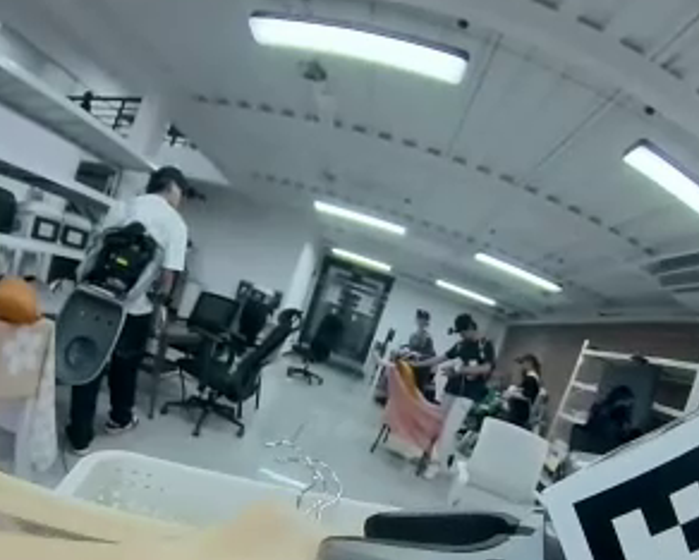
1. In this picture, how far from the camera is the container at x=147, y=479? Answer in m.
0.22
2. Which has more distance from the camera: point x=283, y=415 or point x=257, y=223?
point x=257, y=223
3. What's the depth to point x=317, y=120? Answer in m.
3.62
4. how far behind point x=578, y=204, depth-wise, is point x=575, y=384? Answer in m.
0.70
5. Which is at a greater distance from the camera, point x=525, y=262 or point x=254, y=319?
point x=525, y=262
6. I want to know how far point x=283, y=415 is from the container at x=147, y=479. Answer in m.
3.31
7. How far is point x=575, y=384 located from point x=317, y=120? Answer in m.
4.09
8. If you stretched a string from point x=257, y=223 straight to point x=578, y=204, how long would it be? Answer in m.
3.92
